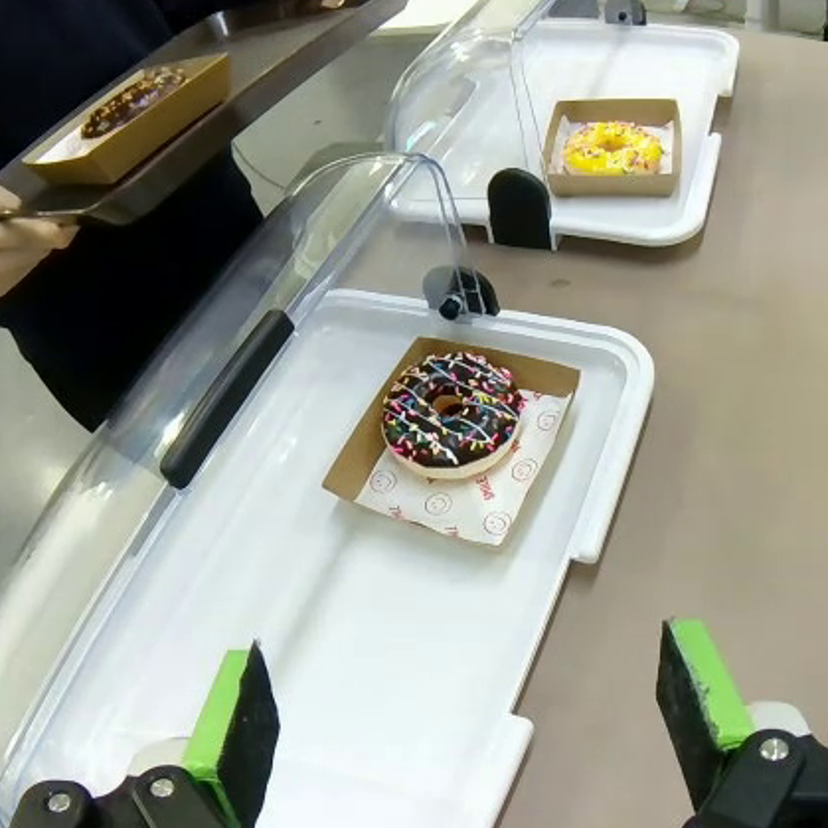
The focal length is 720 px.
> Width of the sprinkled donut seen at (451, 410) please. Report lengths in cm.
Roughly 8.9 cm.
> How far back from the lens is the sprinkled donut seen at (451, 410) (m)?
The sprinkled donut seen at (451, 410) sits about 0.468 m away.
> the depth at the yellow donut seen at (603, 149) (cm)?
64.0 cm, roughly.
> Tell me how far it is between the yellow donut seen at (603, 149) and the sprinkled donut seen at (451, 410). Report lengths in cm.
About 34.2 cm.
